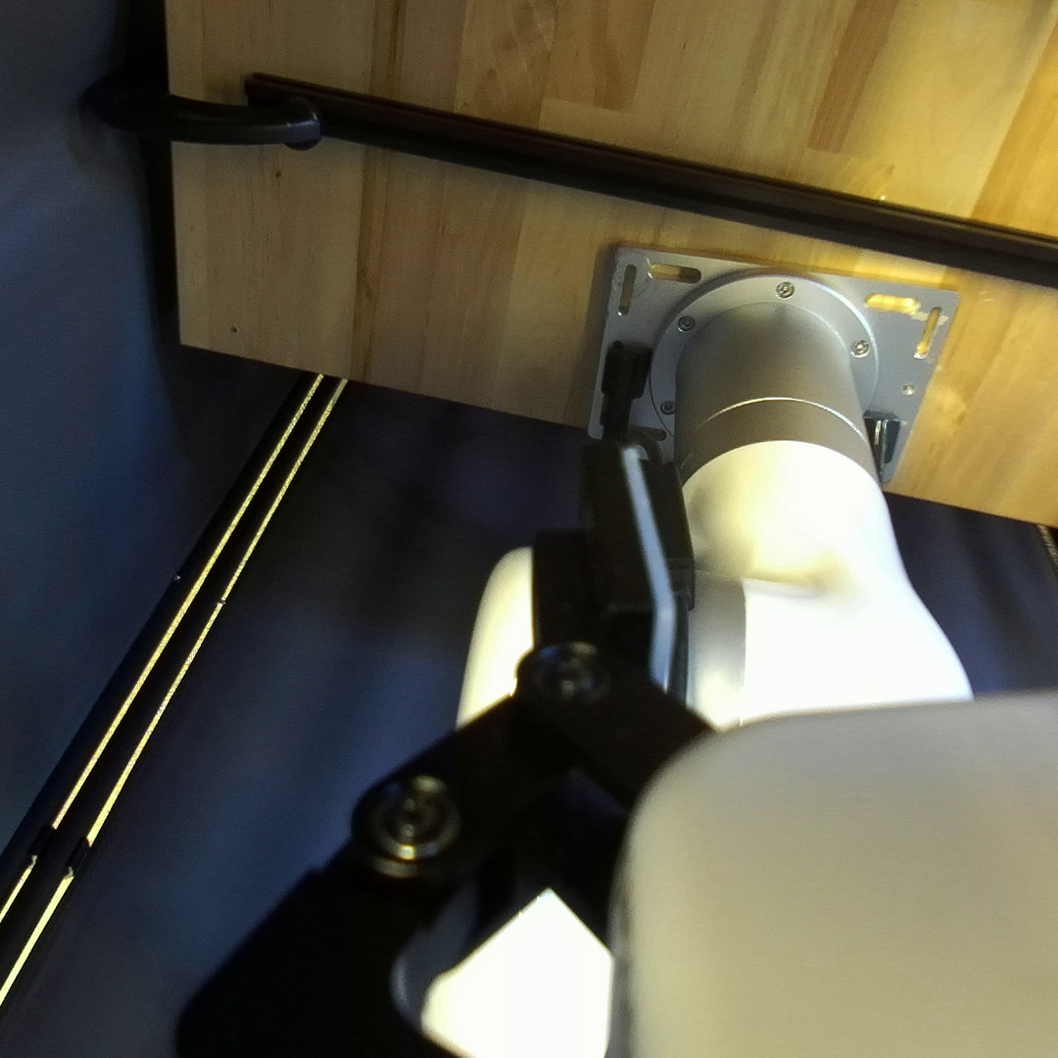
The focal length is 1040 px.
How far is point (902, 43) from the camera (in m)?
0.486
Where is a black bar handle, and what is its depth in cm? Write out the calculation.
Location: (134, 108)
Endpoints: (84, 97), (323, 132)
Apparent span = sqrt((323 - 84)^2 + (132 - 97)^2) = 242 px
Physical span ≈ 12.0 cm
Distance = focal length * physical span / apparent span = 1040 * 12.0 / 242 = 51.6 cm
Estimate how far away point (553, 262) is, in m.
0.573
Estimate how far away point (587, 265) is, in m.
0.571
